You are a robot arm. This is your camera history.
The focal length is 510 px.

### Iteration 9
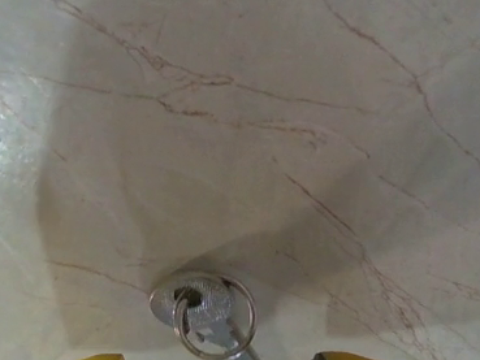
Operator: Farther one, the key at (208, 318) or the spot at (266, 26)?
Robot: The key at (208, 318) is further.
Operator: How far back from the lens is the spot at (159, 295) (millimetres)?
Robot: Close to 90 millimetres.

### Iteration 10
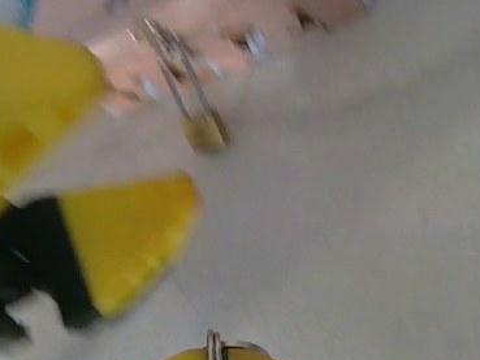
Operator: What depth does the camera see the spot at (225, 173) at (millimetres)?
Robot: I'd estimate 348 millimetres.

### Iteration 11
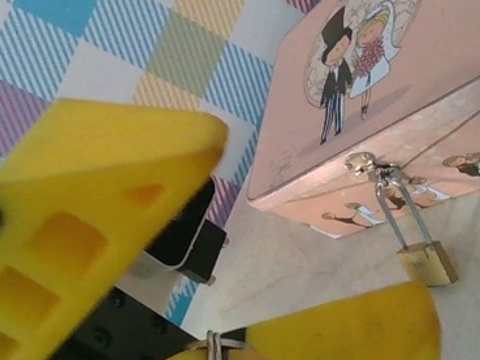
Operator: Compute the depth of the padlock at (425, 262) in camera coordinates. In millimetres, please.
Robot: The depth is 313 millimetres.
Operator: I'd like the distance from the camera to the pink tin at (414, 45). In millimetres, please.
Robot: It's roughly 295 millimetres from the lens.
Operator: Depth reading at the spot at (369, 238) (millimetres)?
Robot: Depth: 398 millimetres.
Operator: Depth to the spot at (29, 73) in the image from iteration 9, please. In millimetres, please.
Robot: Roughly 69 millimetres.

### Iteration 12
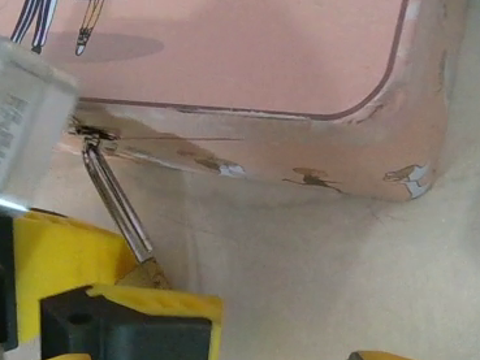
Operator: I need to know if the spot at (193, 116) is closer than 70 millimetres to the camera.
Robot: no
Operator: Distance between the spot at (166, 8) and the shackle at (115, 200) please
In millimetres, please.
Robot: Roughly 88 millimetres in a straight line.
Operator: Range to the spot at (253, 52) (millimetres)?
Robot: 140 millimetres.
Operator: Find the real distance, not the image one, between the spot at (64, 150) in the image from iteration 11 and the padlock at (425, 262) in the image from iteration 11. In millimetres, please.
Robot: Somewhere around 279 millimetres.
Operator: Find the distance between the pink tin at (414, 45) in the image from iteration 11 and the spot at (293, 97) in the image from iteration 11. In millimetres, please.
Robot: Approximately 126 millimetres.
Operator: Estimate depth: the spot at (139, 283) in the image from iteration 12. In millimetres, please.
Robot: 220 millimetres, roughly.
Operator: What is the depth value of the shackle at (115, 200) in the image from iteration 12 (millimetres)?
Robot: Looks like 215 millimetres.
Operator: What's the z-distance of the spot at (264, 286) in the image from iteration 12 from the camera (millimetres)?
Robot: Looks like 212 millimetres.
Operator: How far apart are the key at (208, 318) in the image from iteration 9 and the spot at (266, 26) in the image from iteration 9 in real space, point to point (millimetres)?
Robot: About 53 millimetres, straight-line.
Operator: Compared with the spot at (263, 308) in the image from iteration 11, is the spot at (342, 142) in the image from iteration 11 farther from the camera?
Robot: no
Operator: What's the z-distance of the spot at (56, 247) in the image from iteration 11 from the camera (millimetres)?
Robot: It's about 78 millimetres away.
